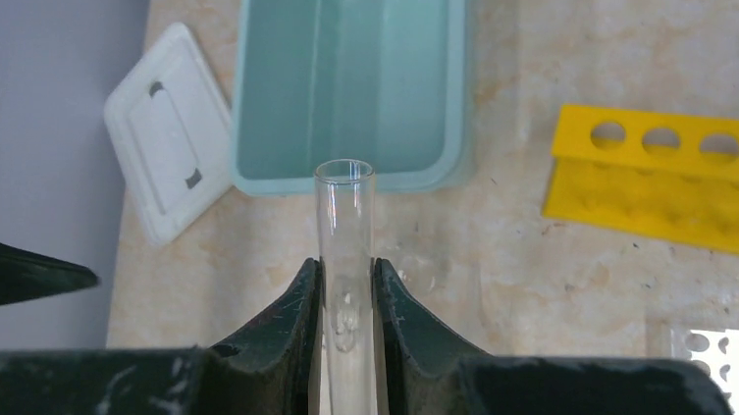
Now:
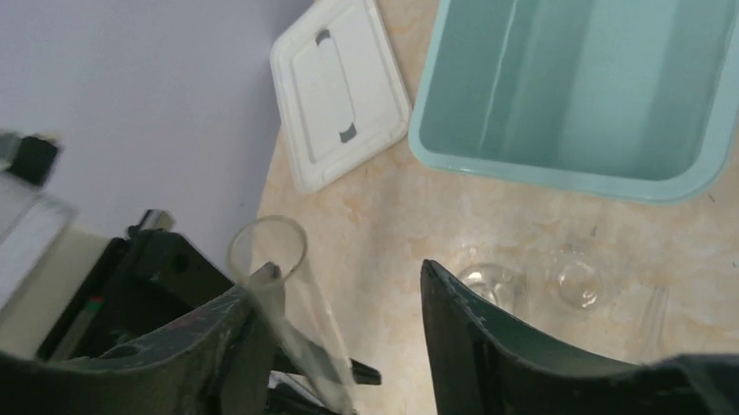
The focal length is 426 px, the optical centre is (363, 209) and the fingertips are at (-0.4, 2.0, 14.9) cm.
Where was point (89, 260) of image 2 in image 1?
out of view
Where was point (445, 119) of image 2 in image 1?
[264, 148]
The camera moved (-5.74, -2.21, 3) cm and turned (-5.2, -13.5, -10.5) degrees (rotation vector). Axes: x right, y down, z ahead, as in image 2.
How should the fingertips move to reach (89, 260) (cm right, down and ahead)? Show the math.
Same point in image 1: out of view, so can't triangulate
Depth by eye ~ 15.3 cm
Right of the camera ~ -10.0 cm
Down from the camera ~ 1.8 cm
From the fingertips = (right, down, depth) - fingertips = (-10.0, 1.8, 15.3) - (-0.4, 2.0, 14.9) = (-9.6, -0.2, 0.4) cm
Between the fingers? no
